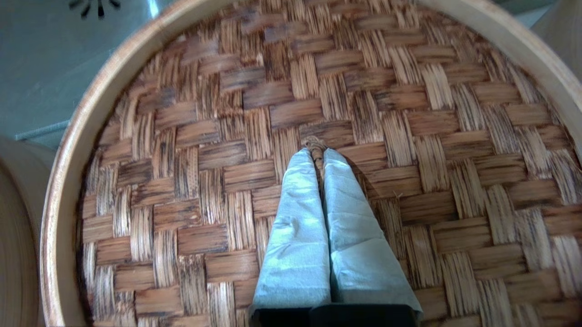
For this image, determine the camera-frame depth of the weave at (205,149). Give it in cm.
14.7 cm.
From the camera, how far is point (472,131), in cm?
13.6 cm.
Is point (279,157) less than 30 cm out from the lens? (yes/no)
Yes.
